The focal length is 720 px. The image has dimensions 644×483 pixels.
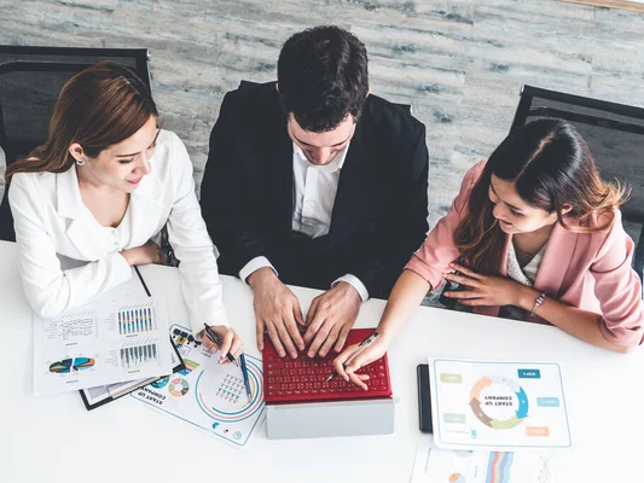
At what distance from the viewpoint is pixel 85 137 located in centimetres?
156

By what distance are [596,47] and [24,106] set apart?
2.67 meters

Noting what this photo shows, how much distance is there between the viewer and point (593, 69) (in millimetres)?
3405

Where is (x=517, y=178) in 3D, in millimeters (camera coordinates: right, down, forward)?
(419, -136, 1552)

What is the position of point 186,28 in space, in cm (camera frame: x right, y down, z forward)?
(-66, -104, 348)

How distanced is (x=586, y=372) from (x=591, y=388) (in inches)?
1.6

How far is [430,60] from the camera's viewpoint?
11.2 ft

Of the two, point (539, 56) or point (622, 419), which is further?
point (539, 56)

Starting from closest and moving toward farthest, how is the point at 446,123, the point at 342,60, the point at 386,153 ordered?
1. the point at 342,60
2. the point at 386,153
3. the point at 446,123

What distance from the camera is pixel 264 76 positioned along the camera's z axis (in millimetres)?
3299

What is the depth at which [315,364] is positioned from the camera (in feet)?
5.25

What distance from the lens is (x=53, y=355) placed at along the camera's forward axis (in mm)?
1628

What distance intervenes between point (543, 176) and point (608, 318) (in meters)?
0.39

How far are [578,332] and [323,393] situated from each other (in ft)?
2.09

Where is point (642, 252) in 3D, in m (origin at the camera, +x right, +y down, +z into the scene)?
(0.95, 0.03, 2.15)

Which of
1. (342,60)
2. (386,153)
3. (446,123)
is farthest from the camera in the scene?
(446,123)

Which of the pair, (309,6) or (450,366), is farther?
(309,6)

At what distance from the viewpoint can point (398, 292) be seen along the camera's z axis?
5.77ft

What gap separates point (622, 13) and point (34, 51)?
294 centimetres

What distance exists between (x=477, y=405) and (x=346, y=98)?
73 cm

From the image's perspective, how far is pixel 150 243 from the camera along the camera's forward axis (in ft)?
6.42

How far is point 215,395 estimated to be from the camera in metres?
1.60

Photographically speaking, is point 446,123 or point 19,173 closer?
point 19,173
